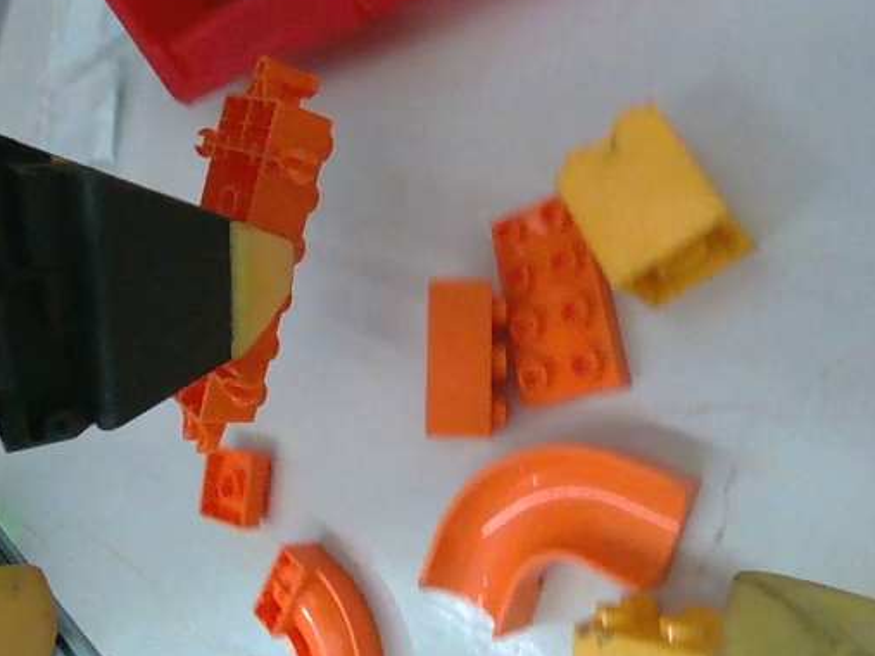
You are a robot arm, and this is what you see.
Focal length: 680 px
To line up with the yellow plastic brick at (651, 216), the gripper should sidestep right.
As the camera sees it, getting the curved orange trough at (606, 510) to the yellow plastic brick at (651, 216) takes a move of 5mm to the right, 77mm up and 19mm back.
